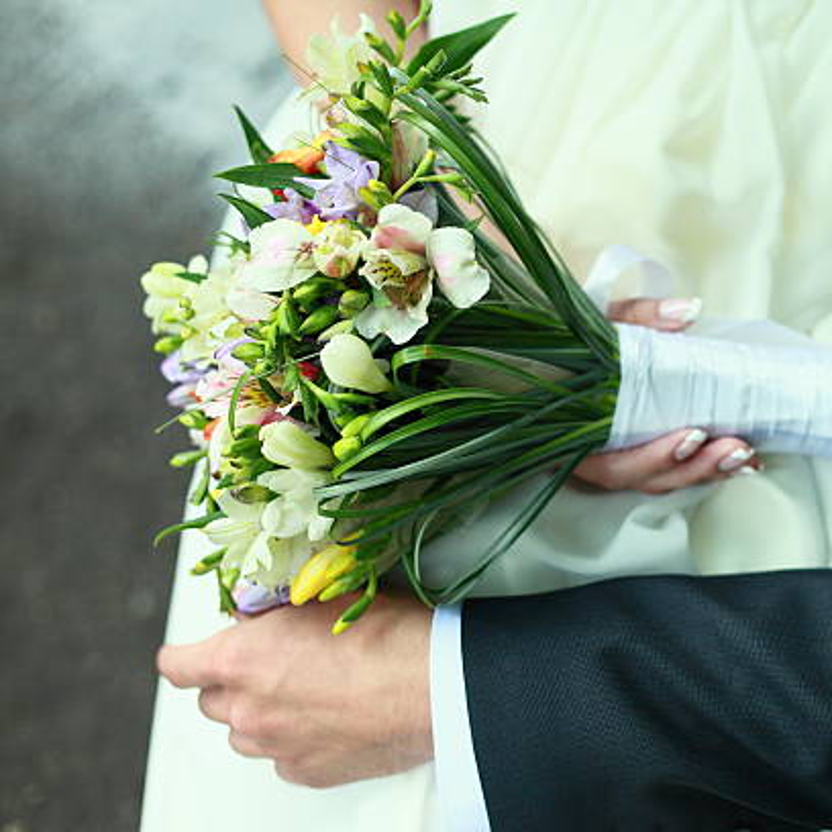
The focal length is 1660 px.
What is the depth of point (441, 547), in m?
0.716
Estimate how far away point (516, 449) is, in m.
0.698
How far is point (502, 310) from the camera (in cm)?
68.0
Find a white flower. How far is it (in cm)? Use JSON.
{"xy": [396, 276], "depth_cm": 60.6}
